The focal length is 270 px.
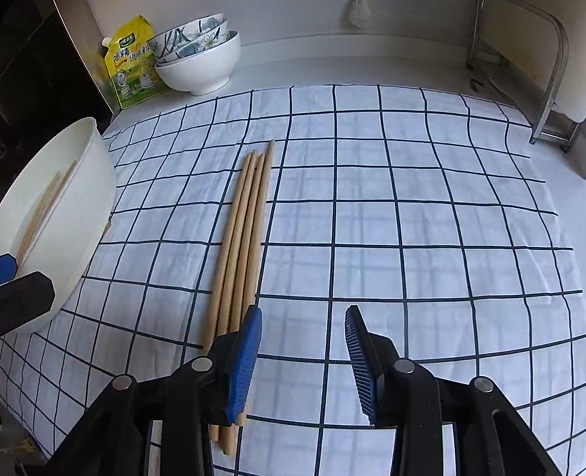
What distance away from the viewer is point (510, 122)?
193 millimetres

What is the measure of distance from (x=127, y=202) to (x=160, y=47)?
0.217 metres

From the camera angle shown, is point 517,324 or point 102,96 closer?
point 517,324

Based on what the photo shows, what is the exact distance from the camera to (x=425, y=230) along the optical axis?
6.95 inches

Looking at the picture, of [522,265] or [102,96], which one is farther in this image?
[102,96]

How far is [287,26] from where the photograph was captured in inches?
13.49

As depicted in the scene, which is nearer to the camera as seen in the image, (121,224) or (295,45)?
(121,224)

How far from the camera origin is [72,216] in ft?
0.569

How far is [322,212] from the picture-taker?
19.9cm

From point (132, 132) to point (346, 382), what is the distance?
40.1cm

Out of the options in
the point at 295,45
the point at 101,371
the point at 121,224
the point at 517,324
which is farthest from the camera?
the point at 295,45

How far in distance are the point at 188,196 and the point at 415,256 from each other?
0.197 meters

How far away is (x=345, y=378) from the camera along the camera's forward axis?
0.136 m

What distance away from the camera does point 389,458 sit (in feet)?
0.342

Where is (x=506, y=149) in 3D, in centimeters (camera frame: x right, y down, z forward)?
(22.4, -9.9, 20.8)

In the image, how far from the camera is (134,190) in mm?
259

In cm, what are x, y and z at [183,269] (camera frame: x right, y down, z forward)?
(-8.3, 2.3, 19.1)

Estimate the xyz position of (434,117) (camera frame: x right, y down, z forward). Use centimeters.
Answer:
(14.2, -12.5, 22.7)

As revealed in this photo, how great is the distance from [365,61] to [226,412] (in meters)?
0.455

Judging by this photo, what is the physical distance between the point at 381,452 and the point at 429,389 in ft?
0.290

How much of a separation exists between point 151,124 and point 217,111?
109 millimetres

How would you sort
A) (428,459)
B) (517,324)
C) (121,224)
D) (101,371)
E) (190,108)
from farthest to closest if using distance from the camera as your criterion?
(190,108) > (121,224) > (101,371) > (517,324) > (428,459)

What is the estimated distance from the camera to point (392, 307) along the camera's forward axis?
154 mm
